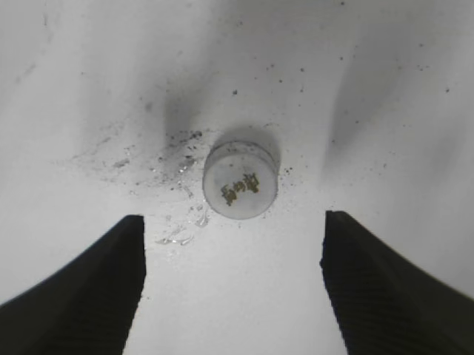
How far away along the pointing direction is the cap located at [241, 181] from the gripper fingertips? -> 22 millimetres
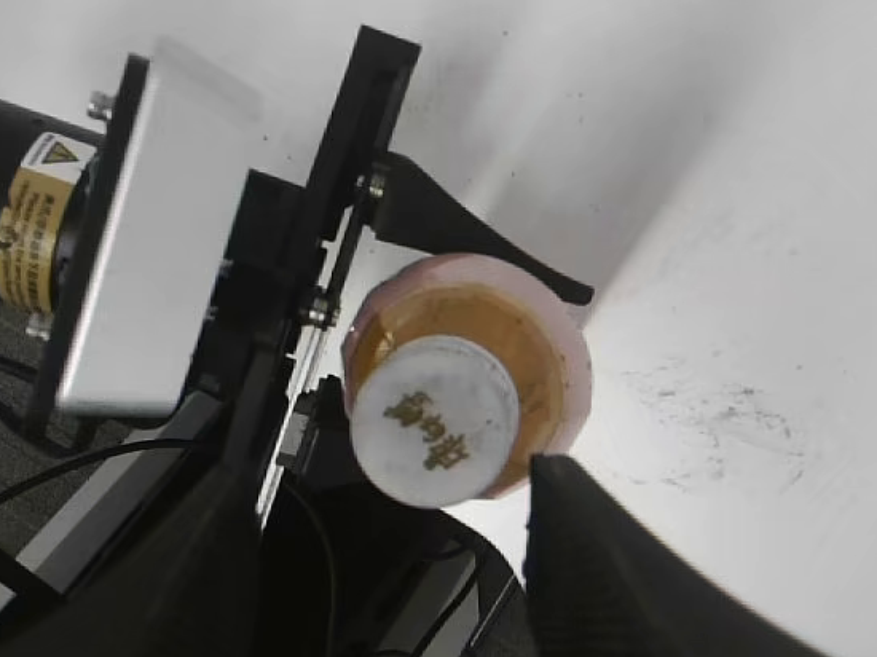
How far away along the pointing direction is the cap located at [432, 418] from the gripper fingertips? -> 23 millimetres
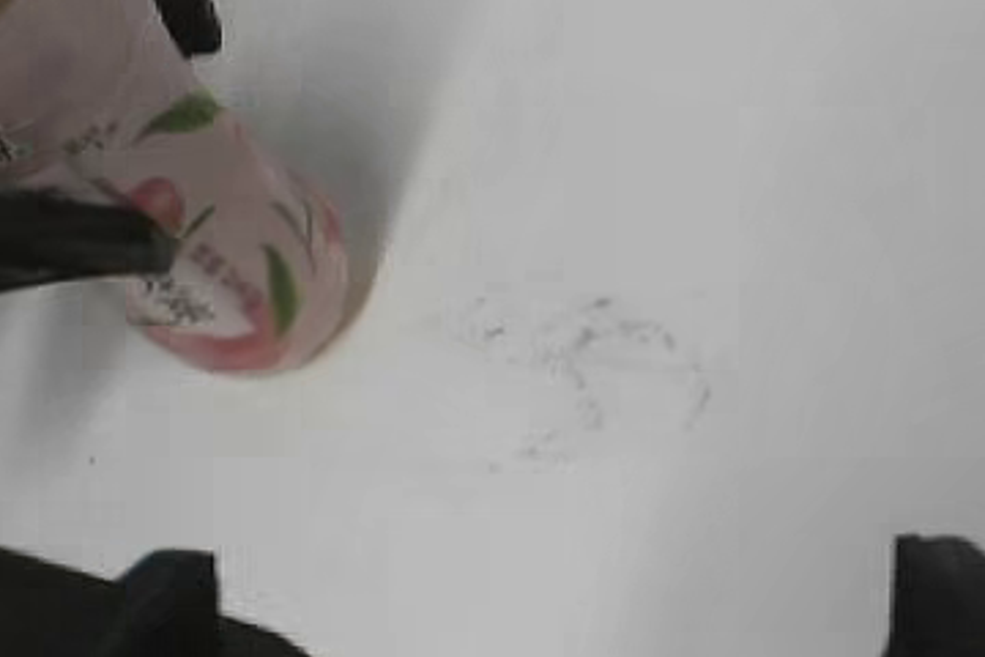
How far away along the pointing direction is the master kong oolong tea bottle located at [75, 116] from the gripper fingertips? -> 168 millimetres
